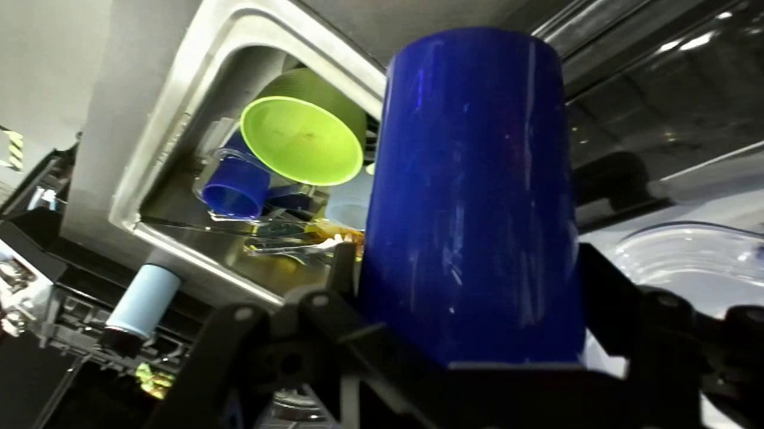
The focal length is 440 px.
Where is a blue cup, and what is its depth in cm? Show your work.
Location: (472, 148)
Opposite edges: (370, 199), (569, 194)
Size in the image = sqrt((569 - 370)^2 + (199 - 194)^2) = 199 px
Physical size ≈ 6.4 cm
Depth = focal length * physical size / size in the image = 440 * 6.4 / 199 = 14.2 cm
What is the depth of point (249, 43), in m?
0.345
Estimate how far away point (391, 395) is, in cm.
8.3
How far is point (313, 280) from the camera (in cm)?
79.8
